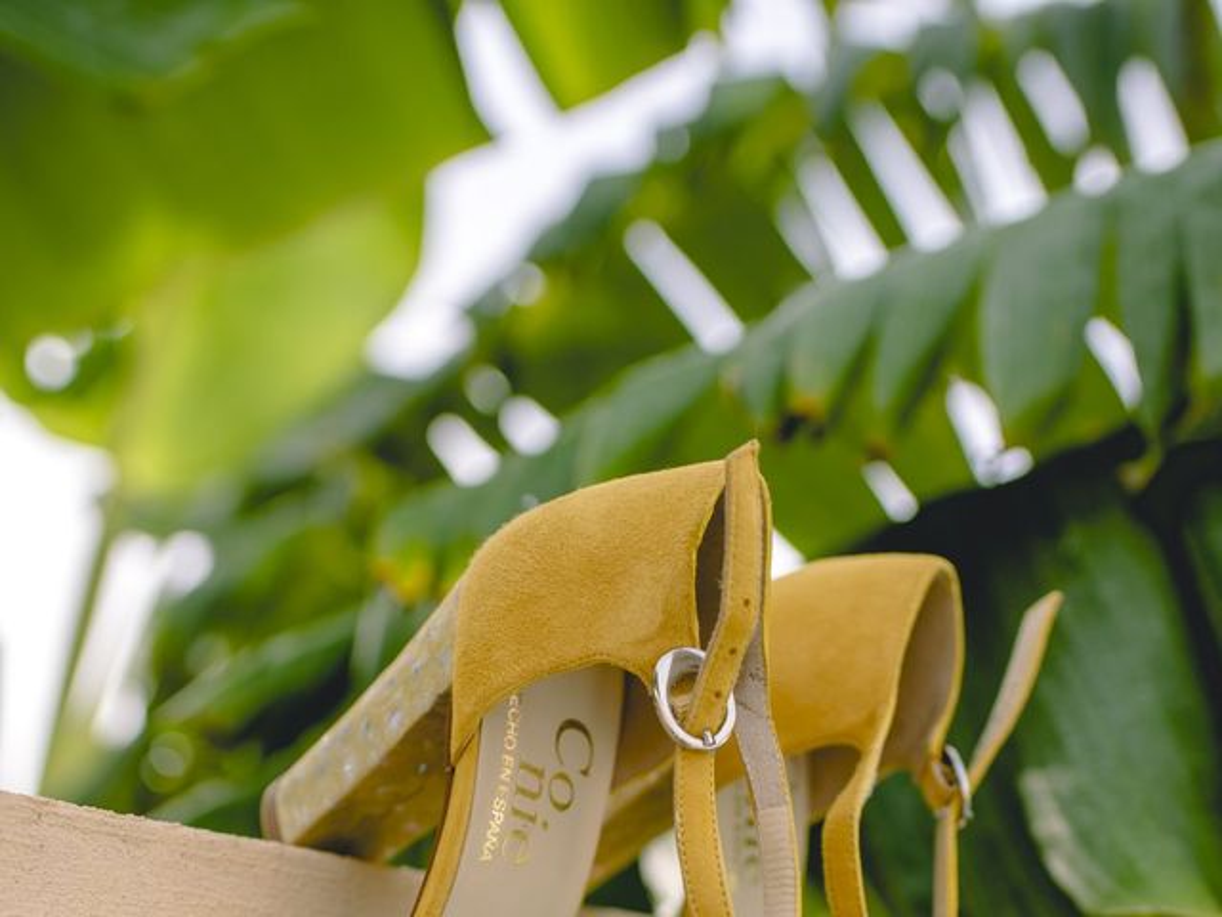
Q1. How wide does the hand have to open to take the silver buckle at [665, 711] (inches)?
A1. About 0.6in

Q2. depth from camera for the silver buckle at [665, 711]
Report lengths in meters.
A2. About 0.420m

